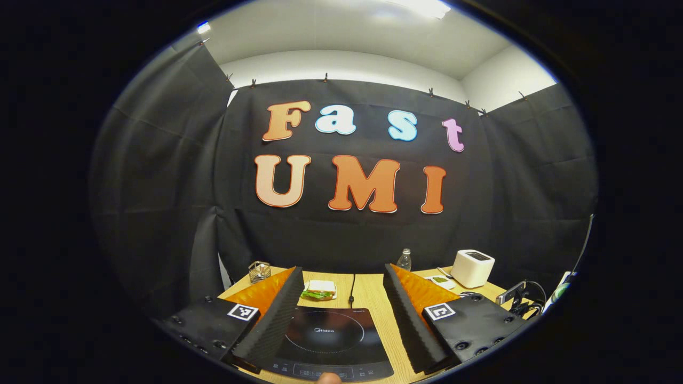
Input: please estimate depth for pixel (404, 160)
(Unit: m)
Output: 0.888 metres
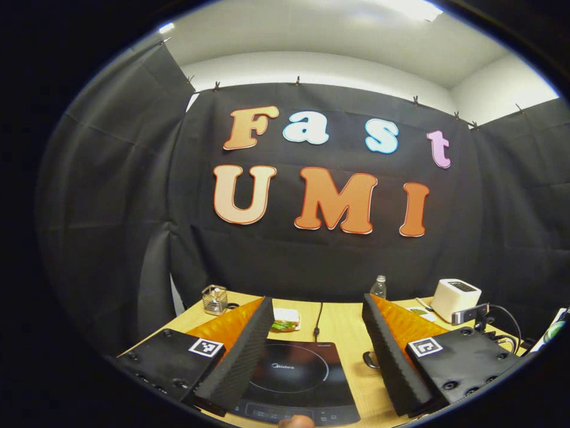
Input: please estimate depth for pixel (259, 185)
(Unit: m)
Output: 0.912 metres
